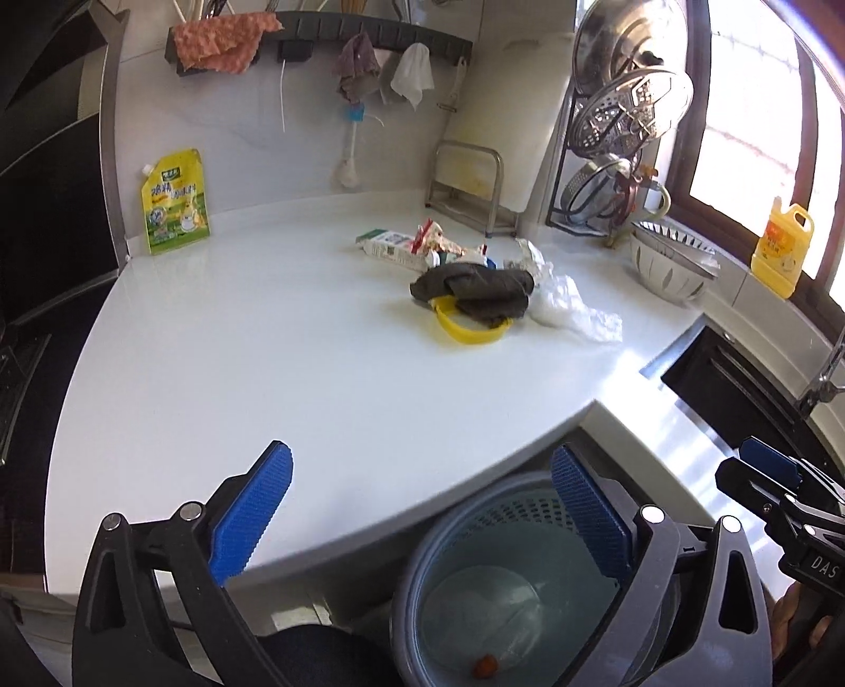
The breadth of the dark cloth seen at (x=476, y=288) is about 5.6 cm.
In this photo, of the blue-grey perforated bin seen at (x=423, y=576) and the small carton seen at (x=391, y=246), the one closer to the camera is the blue-grey perforated bin.
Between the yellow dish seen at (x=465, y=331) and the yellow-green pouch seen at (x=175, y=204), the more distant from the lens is the yellow-green pouch.
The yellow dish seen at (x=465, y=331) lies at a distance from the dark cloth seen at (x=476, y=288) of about 4.4 cm.
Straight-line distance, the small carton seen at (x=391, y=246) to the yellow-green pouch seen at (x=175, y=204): 41.5 cm.
